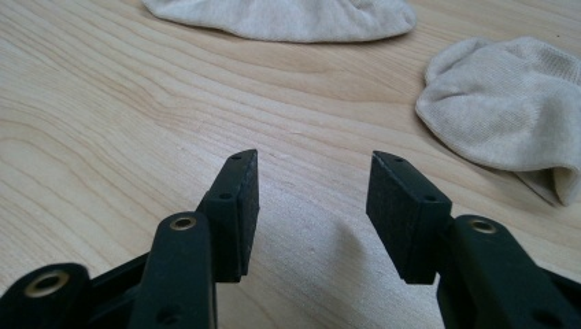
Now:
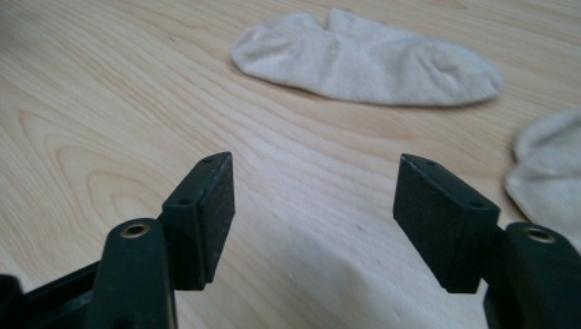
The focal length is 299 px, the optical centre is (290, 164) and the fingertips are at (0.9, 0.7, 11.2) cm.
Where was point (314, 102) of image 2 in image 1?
[230, 42]
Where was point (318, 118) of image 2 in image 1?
[235, 57]
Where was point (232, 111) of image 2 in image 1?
[141, 53]
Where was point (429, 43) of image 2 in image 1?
out of view
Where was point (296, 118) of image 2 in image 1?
[211, 58]
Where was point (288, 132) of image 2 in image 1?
[202, 70]
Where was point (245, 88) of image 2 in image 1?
[158, 31]
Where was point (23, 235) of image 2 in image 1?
out of view
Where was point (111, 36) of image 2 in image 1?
out of view
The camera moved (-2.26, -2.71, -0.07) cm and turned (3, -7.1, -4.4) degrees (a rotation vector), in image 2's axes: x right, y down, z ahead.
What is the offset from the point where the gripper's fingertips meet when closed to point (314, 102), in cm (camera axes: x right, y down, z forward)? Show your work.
Same point in image 1: (230, 42)
Lens distortion: small
Corrected for the turn = (230, 42) rotated by (-3, 7.1, 4.4) degrees = (277, 59)
Shift in y = 59 − 102 = -43 px
Pixels from centre = 59 − 164 = -105 px
Depth = (focal length × move down − pixels from centre × move ahead) ÷ shift = (299 × (-2.71) − (-105) × (-0.07)) ÷ (-43) = (-810.29 − 7.35) ÷ (-43) = -817.64 ÷ (-43) = 19.0 cm
Right of the camera = (x − centre x) × depth ÷ focal length = (314 − 290) × 19.0 ÷ 299 = 1.5 cm
Down from the camera = (y − centre y) × depth ÷ focal length = (102 − 164) × 19.0 ÷ 299 = -3.9 cm
Offset = (right, down, depth) − fingertips = (1.5, -3.9, 19.0) − (0.9, 0.7, 11.2) = (0.6, -4.6, 7.8) cm
Between the fingers? no
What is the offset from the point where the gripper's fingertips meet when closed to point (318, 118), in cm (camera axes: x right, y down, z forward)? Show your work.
Same point in image 1: (235, 57)
Lens distortion: small
Corrected for the turn = (235, 57) rotated by (-3, 7.1, 4.4) degrees = (281, 73)
Shift in y = 73 − 118 = -45 px
Pixels from centre = 73 − 164 = -91 px
Depth = (focal length × move down − pixels from centre × move ahead) ÷ shift = (299 × (-2.71) − (-91) × (-0.07)) ÷ (-45) = (-810.29 − 6.37) ÷ (-45) = -816.66 ÷ (-45) = 18.1 cm
Right of the camera = (x − centre x) × depth ÷ focal length = (318 − 290) × 18.1 ÷ 299 = 1.7 cm
Down from the camera = (y − centre y) × depth ÷ focal length = (118 − 164) × 18.1 ÷ 299 = -2.8 cm
Offset = (right, down, depth) − fingertips = (1.7, -2.8, 18.1) − (0.9, 0.7, 11.2) = (0.8, -3.5, 6.9) cm
Between the fingers? no
